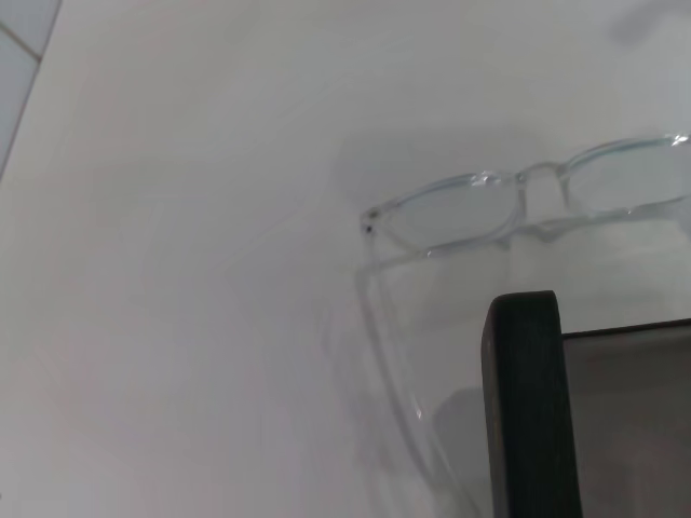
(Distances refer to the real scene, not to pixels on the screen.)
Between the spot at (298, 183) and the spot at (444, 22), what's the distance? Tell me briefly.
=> I'd say 11.4 centimetres.
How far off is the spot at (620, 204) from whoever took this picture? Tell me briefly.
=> Looks like 28.2 centimetres.
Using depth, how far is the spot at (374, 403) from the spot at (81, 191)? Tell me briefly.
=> 21.6 centimetres or so.
